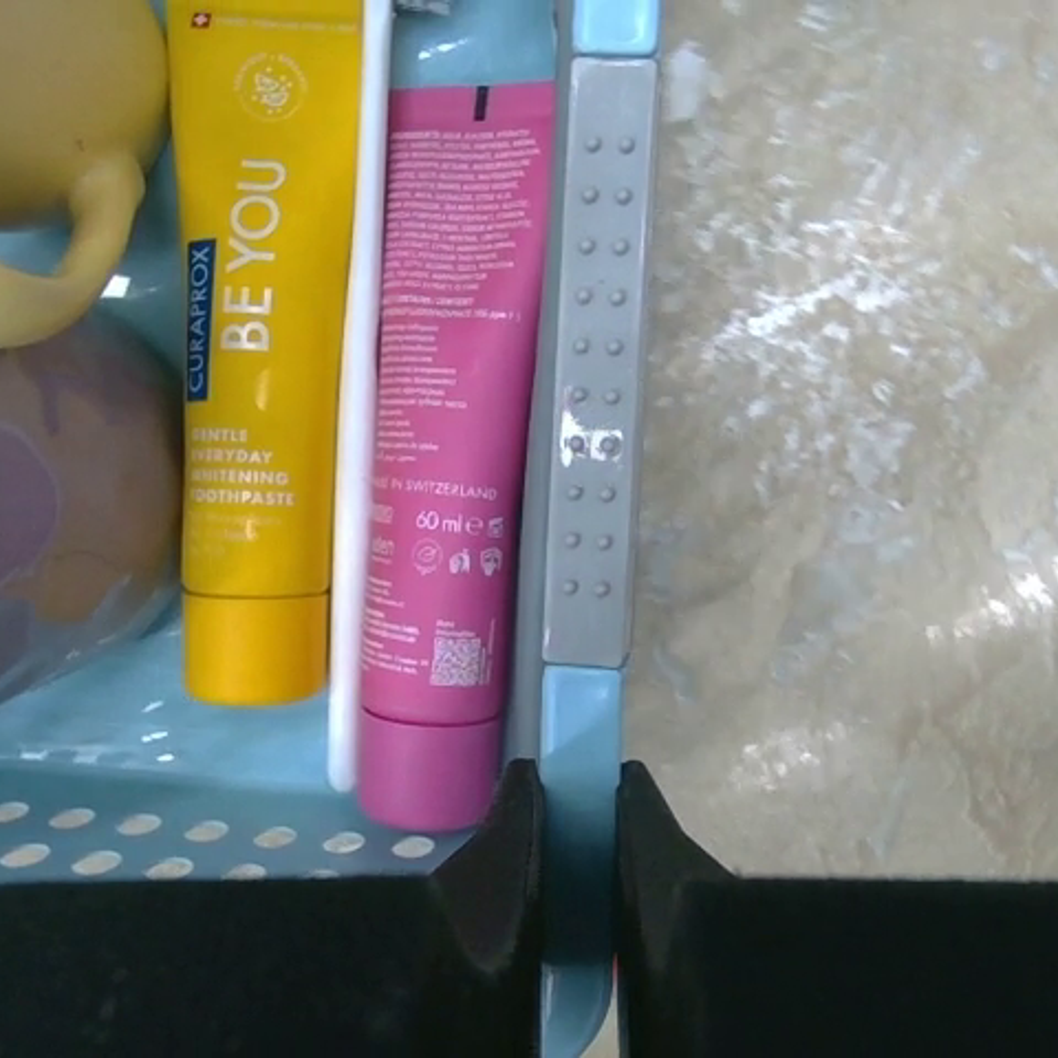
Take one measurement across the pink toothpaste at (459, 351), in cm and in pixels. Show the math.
Physical span ≈ 14.4 cm
Opposite edges: (434, 830), (473, 86)
Span in pixels = √((473 - 434)² + (830 - 86)²) = 745 px
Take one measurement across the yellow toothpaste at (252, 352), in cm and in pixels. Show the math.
Physical span ≈ 2.9 cm
Opposite edges: (188, 352), (340, 352)
Span in pixels = 340 - 188 = 152 px
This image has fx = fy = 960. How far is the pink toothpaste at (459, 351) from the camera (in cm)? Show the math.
Depth = focal length · physical span / span in pixels = 960 · 14.4 / 745 = 18.6 cm
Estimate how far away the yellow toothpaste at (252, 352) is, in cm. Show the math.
Depth = focal length · physical span / span in pixels = 960 · 2.9 / 152 = 18.3 cm
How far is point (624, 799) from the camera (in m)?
0.119
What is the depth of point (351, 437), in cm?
18.8
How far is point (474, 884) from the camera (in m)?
0.089
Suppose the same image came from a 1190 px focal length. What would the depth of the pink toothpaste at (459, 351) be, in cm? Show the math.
Depth = focal length · physical span / span in pixels = 1190 · 14.4 / 745 = 23.0 cm
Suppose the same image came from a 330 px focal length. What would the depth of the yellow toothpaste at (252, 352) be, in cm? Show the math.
Depth = focal length · physical span / span in pixels = 330 · 2.9 / 152 = 6.3 cm
